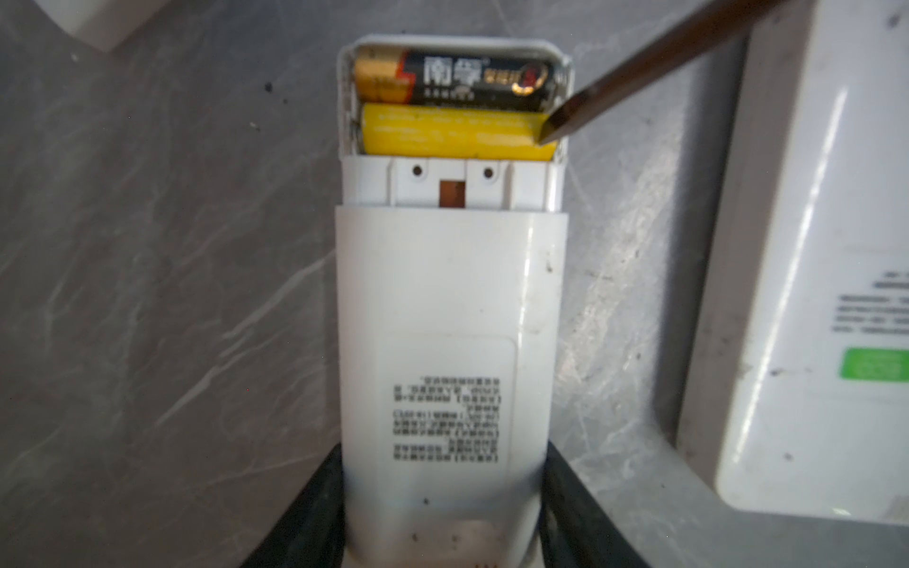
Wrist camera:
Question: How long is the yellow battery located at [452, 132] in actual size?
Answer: 3.7cm

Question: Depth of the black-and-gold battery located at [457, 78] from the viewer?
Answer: 6.8cm

